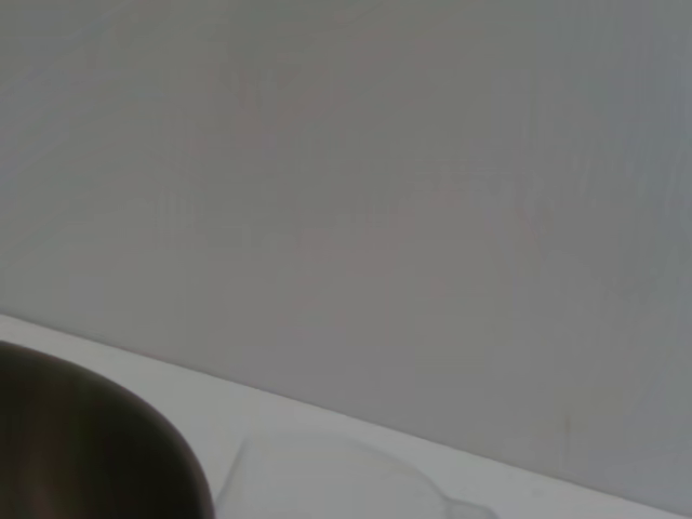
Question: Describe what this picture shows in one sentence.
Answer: A plain grey wall rises behind a white surface, with a dark rounded object at the lower left and a clear, see-through item at the bottom.

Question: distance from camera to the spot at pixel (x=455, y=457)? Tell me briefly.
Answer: 40.5 cm.

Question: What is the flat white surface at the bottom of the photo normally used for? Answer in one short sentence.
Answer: It is used for putting things on.

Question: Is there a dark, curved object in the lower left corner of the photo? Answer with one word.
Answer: Yes

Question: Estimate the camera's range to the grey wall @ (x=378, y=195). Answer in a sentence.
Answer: Its depth is about 39.2 cm.

